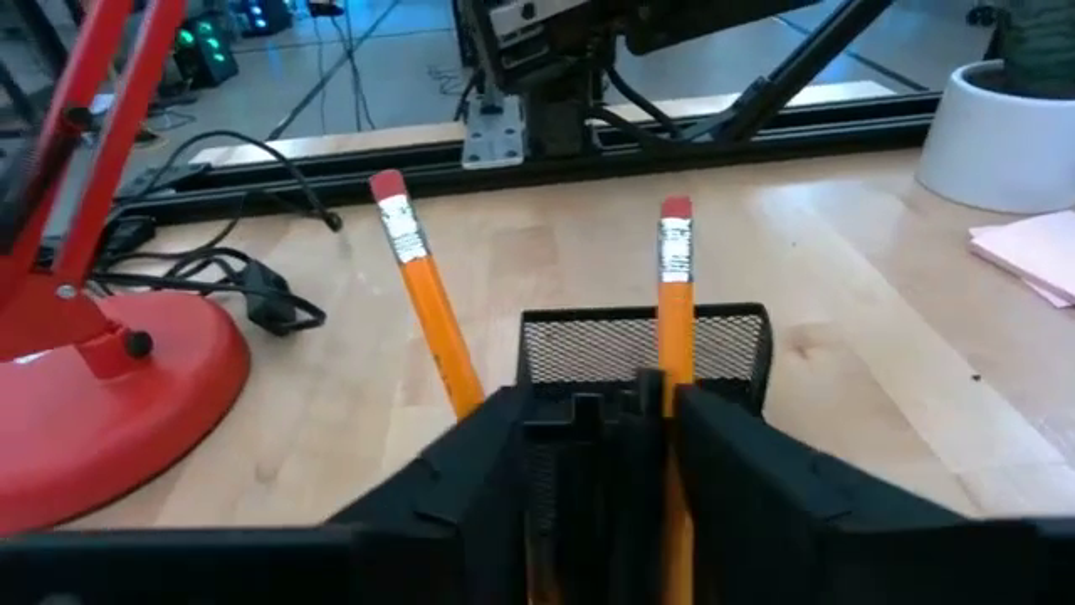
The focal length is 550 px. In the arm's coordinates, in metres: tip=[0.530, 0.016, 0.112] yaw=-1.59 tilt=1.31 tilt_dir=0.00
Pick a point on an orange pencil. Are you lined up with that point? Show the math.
Orange pencil: pixel (676, 362)
Where the gripper would land if it went straight down: (593, 417)
Error right in the image ≈ 0.018 m
Error up in the image ≈ 0.006 m
Image right, in the arm's axes = (cos(yaw), sin(yaw)) = (cos(-1.59), sin(-1.59)) = (-0.019, -1.000)
Image up, in the arm's axes = (-sin(yaw), cos(yaw)) = (1.000, -0.019)
Move = error right × image right + error up × image up = 0.018 × (-0.019, -1.000) + 0.006 × (1.000, -0.019) = (0.006, -0.018) m
Goal = tip + move = (0.530, 0.016) + (0.006, -0.018) = (0.536, -0.002) m
Distance to move = √(0.006² + (-0.018)²) = 0.019 m
Lined up (within 0.02 m)? 0.019 < 0.02, so yes
